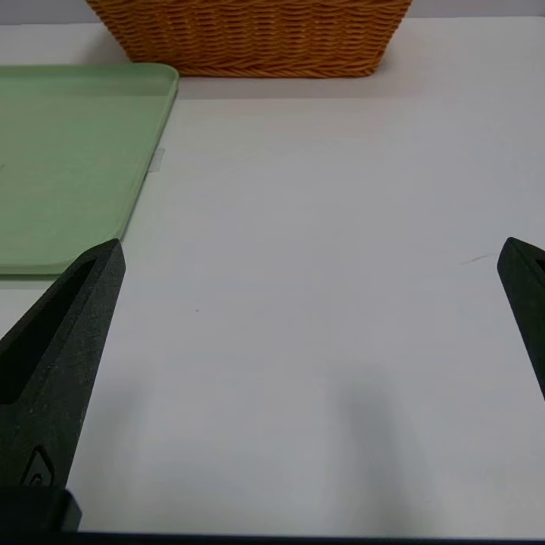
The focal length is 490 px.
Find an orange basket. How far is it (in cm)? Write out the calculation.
Pixel: (231, 38)
Edge pixels: (116, 38), (390, 38)
Apparent size = 390 − 116 = 274 px
Real size ≈ 23.3 cm
Distance = focal length × real size ÷ apparent size = 490 × 23.3 ÷ 274 = 41.7 cm
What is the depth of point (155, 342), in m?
0.229
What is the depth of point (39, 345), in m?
0.087
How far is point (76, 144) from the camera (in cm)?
35.5
